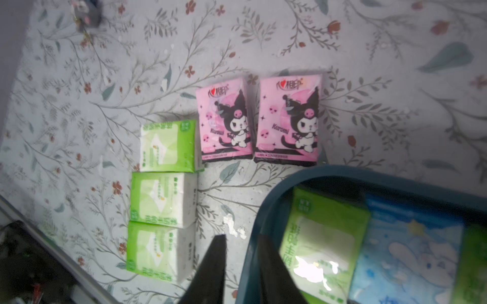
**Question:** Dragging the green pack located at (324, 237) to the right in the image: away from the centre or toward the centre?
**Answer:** away from the centre

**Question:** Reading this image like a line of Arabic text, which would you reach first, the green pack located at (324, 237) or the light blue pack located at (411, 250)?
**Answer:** the light blue pack

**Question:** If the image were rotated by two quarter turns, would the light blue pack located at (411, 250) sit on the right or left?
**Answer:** left

